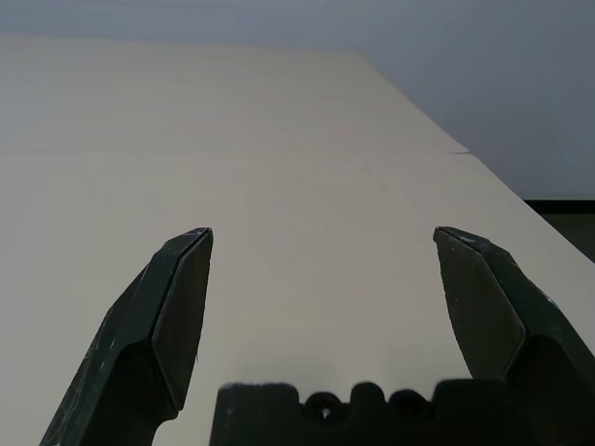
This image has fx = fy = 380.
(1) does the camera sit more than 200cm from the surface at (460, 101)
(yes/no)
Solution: no
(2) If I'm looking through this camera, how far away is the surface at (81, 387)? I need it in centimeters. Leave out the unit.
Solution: 6.5
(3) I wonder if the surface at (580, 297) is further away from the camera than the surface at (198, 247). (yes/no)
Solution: yes
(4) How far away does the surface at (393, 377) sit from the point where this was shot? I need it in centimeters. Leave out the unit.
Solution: 19.7
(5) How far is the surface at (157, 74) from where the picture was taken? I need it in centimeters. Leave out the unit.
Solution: 61.4
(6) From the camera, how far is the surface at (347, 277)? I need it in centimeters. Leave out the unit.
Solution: 25.6
